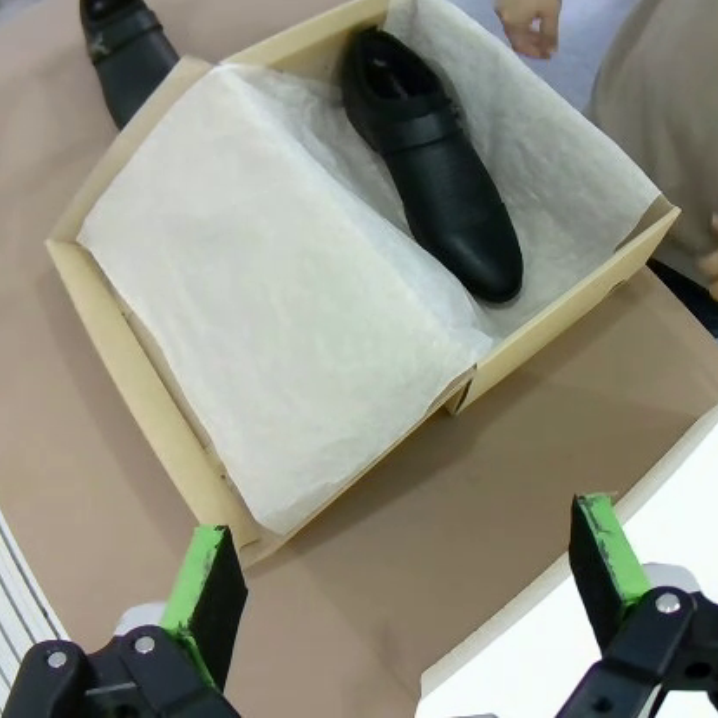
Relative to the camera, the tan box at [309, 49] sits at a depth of 53 cm.
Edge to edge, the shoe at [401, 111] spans 7 cm.
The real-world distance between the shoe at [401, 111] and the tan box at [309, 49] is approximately 12 cm.
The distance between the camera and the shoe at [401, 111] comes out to 50 cm.
